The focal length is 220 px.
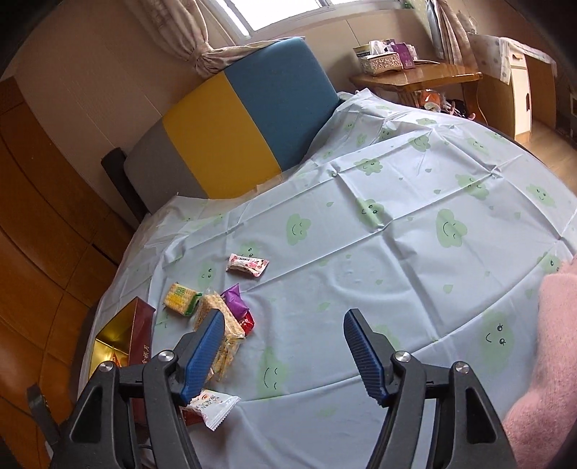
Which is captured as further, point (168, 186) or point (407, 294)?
point (168, 186)

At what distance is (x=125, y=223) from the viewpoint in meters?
1.392

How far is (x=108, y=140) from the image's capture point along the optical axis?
955 millimetres

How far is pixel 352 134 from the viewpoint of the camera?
633mm

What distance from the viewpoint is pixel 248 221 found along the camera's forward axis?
0.447 m

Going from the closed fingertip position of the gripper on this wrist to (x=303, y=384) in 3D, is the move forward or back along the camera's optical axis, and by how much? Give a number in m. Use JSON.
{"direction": "forward", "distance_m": 0.077}

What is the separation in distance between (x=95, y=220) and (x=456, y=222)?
70.71 inches

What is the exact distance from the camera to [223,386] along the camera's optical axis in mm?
244

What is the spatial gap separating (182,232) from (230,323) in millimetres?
497

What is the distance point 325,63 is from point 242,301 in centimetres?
124.3

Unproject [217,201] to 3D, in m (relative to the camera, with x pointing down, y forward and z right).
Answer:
(-0.229, 0.953, -0.299)

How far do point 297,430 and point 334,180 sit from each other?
40.0 centimetres

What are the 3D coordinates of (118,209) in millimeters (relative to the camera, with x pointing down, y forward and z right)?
(-324, 1328, -1260)

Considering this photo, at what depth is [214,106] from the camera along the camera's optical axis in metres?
0.774

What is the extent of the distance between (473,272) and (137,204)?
147.4cm

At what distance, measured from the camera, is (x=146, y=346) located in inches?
13.09

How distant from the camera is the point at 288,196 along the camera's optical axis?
0.437 meters

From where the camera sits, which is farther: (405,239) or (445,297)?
(405,239)

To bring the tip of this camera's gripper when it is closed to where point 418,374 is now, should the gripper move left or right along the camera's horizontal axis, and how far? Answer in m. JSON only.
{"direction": "right", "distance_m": 0.045}

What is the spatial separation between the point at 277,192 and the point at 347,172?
0.508ft

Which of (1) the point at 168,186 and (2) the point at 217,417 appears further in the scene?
(1) the point at 168,186

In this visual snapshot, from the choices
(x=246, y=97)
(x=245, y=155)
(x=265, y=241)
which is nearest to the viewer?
(x=265, y=241)

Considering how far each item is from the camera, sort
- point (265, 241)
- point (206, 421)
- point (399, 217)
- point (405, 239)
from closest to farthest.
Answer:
point (206, 421) → point (405, 239) → point (399, 217) → point (265, 241)

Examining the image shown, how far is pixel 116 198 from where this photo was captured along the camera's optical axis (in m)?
1.269

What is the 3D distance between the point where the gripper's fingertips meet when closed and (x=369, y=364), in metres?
0.065

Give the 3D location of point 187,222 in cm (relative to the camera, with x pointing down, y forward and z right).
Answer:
(-10.4, 73.8, -34.3)

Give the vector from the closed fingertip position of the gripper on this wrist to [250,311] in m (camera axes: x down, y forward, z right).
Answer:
(0.049, 0.176, -0.047)
